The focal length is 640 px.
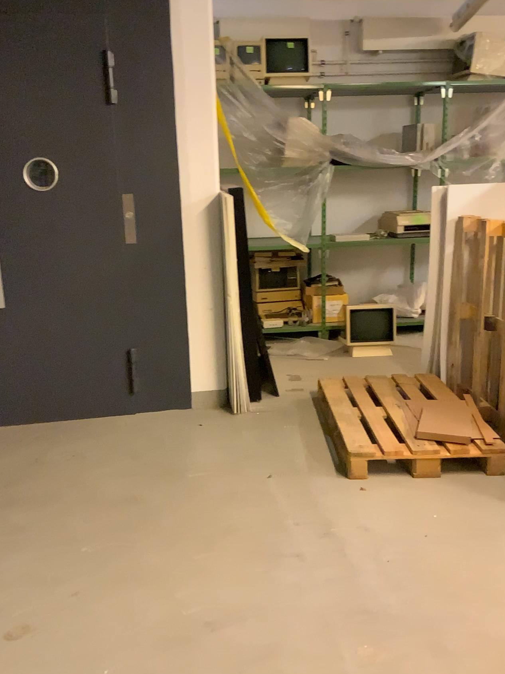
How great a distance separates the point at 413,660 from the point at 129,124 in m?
3.10

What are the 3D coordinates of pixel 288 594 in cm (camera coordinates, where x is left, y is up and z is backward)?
(-13, -95, -238)

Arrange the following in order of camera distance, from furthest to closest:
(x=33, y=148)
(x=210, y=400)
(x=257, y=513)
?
(x=210, y=400), (x=33, y=148), (x=257, y=513)

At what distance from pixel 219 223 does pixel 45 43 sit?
1419mm

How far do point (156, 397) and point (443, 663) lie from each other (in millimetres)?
2564

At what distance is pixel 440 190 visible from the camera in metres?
4.16

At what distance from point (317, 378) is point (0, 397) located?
2.08 meters

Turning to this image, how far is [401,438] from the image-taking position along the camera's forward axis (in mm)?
3341

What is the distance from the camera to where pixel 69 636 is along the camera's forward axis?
7.24 feet

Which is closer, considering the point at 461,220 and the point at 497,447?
the point at 497,447

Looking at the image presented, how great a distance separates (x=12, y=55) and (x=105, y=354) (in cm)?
183

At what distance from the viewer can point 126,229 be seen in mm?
3893

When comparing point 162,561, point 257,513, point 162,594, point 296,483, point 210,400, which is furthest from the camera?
point 210,400

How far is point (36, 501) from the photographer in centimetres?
310

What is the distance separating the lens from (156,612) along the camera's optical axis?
2310mm

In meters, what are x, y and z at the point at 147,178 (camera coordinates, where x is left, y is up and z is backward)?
(0.64, 0.96, -3.84)

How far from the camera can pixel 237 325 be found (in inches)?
162

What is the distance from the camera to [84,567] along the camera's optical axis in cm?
258

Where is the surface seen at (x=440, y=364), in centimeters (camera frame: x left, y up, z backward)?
(-129, -18, -438)

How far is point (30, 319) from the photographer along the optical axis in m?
3.94

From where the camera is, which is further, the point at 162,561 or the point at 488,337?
the point at 488,337

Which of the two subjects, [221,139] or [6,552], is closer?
[6,552]

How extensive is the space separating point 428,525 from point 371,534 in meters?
0.26
